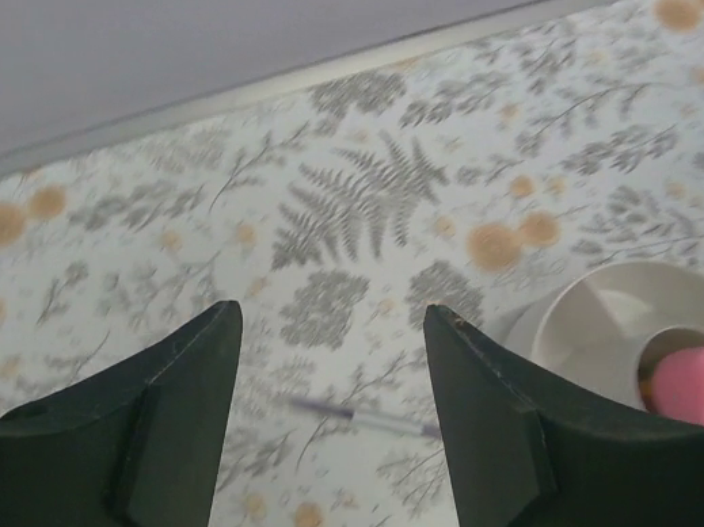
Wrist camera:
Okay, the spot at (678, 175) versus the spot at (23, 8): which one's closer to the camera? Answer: spot at (23, 8)
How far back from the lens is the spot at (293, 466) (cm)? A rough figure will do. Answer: 37
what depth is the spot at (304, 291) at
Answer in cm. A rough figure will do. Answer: 40
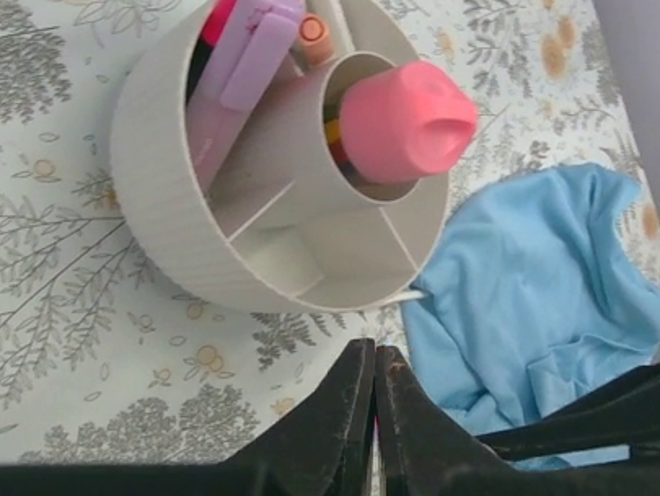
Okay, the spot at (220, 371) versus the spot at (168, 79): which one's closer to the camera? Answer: spot at (168, 79)
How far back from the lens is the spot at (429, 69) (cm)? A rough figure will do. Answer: 23
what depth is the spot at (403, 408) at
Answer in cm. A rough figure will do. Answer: 10
